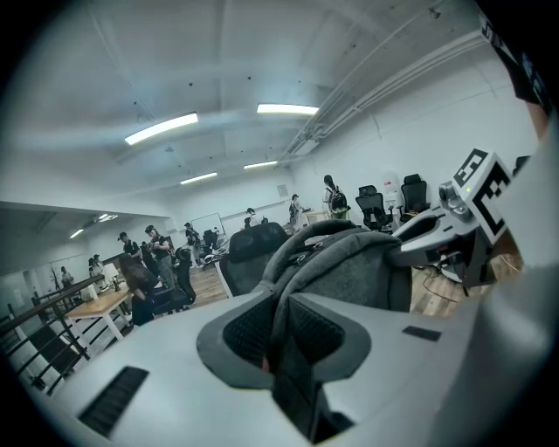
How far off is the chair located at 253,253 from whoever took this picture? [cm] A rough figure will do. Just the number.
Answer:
73
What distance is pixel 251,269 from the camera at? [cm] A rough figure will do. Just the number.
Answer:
73
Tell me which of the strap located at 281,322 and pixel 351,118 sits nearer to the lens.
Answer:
strap located at 281,322
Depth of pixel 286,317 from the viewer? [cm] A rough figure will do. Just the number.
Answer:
10
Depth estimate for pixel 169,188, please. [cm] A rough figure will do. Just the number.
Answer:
445
